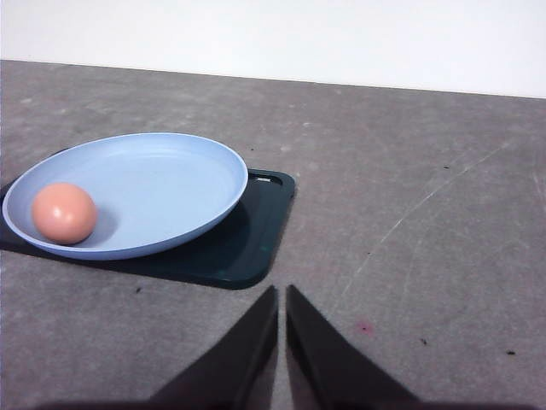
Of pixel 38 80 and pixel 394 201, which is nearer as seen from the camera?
pixel 394 201

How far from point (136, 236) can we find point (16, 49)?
0.66 metres

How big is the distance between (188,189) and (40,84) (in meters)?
0.45

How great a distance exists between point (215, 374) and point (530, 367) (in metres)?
0.24

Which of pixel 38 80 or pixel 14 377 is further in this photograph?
pixel 38 80

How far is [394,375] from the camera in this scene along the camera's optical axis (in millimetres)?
226

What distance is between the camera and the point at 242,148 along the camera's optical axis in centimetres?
46.8

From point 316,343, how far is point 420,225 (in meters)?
0.29

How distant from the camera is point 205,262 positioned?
0.29 meters

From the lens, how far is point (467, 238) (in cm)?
33.4

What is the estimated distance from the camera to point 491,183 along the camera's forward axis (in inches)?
16.27

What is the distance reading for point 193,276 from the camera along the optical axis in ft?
0.91

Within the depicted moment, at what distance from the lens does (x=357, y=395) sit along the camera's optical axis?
0.07m

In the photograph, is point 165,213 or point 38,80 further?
point 38,80

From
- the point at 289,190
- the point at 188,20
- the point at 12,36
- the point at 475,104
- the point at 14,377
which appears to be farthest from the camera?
the point at 12,36

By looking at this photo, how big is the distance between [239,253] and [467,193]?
246 millimetres

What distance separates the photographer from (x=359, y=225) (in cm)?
34.5

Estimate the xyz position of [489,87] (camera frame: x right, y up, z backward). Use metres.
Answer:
(0.350, 0.195, -0.650)

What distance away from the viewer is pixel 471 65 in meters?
0.64

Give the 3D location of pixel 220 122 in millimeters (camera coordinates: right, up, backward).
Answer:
(-82, 112, -529)

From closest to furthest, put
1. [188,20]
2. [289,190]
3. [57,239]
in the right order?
[57,239] → [289,190] → [188,20]

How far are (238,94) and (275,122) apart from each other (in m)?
0.13

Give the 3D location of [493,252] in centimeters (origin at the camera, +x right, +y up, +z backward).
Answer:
(17.5, -4.0, -32.0)
